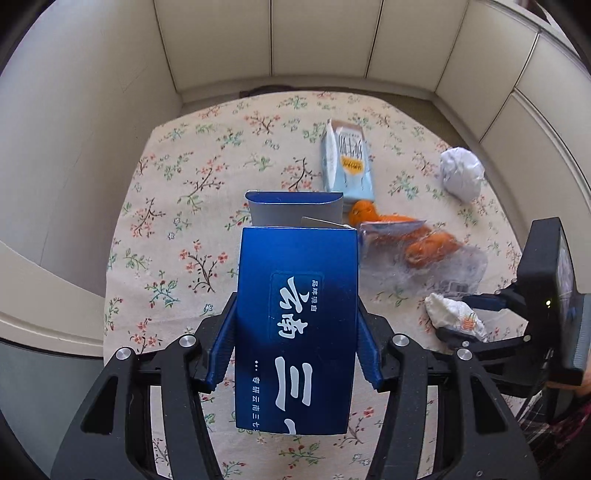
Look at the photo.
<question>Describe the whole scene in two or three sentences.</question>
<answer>A black gripper holds a dark blue box with white writing above a surface covered in a floral cloth. Behind it are a light blue and white carton, a clear plastic bag with something orange, and crumpled white pieces. Pale panels curve around the back of the surface.</answer>
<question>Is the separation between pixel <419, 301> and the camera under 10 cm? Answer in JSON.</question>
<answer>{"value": false}</answer>
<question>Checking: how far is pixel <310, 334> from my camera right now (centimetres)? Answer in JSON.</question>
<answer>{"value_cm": 9.4}</answer>
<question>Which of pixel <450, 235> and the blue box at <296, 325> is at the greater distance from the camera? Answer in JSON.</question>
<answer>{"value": "pixel <450, 235>"}</answer>
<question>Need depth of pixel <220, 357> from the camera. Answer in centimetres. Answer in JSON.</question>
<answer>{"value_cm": 7.6}</answer>
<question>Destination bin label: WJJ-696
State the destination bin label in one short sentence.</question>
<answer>The destination bin label is WJJ-696.</answer>
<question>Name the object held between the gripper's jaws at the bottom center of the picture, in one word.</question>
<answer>Box</answer>
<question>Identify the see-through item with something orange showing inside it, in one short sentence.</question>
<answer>It is a clear plastic bag.</answer>
